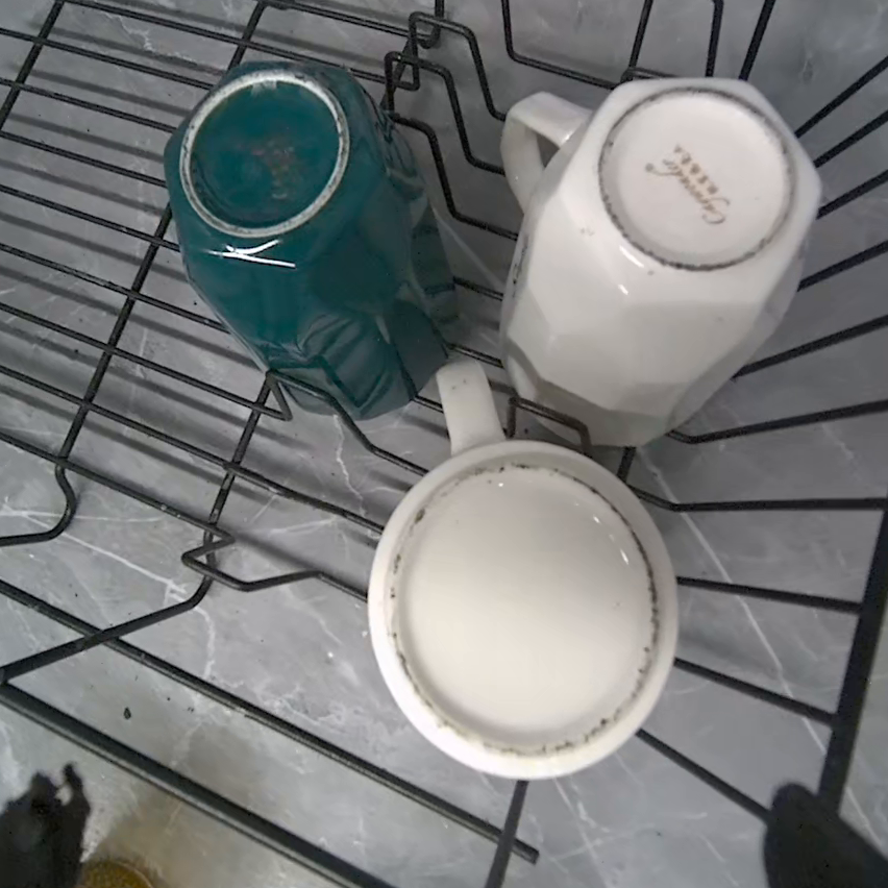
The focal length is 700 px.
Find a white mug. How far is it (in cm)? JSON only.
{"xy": [520, 570], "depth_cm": 18.5}
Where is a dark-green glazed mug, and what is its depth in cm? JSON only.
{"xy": [297, 189], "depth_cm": 18.1}
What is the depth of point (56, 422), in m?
0.335
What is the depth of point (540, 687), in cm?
18.0
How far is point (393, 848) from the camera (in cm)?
27.5
